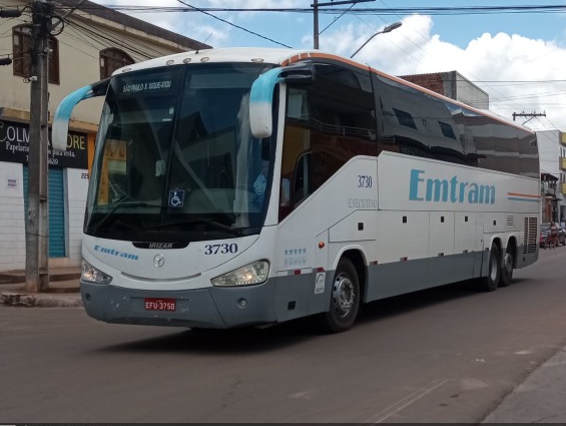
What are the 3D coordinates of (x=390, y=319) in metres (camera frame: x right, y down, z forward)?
(1.77, 1.76, 12.29)

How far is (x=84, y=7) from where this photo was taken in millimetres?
21042

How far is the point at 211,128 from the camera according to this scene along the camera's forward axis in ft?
28.6

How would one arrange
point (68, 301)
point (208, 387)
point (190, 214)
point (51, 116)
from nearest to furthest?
point (208, 387), point (190, 214), point (68, 301), point (51, 116)

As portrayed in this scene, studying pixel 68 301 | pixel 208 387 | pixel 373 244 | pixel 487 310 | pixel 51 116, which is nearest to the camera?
pixel 208 387

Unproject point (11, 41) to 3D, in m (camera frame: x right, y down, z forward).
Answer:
(-7.03, -4.44, 19.44)

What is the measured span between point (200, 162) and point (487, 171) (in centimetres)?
933

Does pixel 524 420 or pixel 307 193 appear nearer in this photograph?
pixel 524 420

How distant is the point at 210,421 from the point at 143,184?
3.63 m

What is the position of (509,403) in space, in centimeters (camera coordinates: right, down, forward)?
(203, 171, 665)

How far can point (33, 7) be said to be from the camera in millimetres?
15948

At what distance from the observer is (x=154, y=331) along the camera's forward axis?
11099mm

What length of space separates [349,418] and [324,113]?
475 centimetres

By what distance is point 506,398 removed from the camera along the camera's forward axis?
22.4ft

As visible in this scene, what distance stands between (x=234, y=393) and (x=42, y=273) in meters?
10.9

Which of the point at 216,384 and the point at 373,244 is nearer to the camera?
the point at 216,384

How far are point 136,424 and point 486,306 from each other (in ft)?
30.7

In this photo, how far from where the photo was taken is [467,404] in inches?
261

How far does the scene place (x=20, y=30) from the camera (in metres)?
19.7

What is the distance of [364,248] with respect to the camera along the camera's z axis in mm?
10791

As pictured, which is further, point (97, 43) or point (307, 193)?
point (97, 43)

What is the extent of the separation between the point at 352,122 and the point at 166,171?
306cm

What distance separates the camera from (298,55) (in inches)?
369
